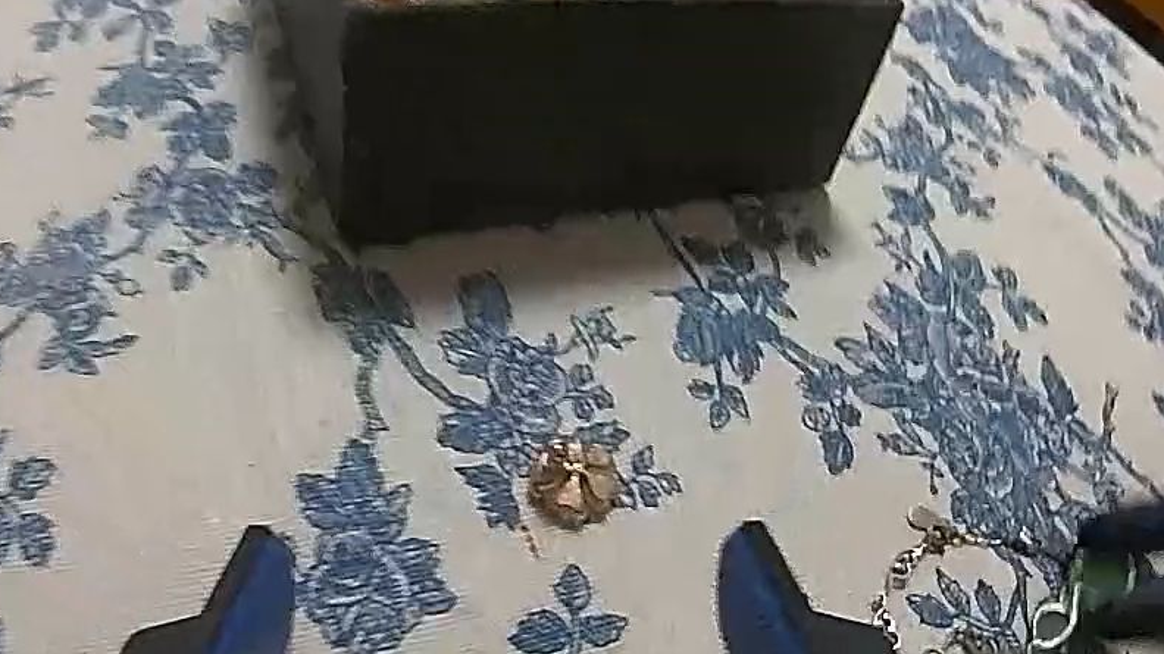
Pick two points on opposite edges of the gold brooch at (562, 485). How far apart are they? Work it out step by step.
Real size ≈ 1.6 cm
Endpoints: (526, 485), (620, 485)
Apparent size = 620 − 526 = 94 px
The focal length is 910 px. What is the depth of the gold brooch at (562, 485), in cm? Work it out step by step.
Depth = focal length × real size ÷ apparent size = 910 × 1.6 ÷ 94 = 15.5 cm
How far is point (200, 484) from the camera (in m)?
0.146
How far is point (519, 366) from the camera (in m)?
0.173
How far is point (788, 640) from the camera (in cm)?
9.3
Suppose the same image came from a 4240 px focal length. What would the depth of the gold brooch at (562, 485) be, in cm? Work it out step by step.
Depth = focal length × real size ÷ apparent size = 4240 × 1.6 ÷ 94 = 72.2 cm
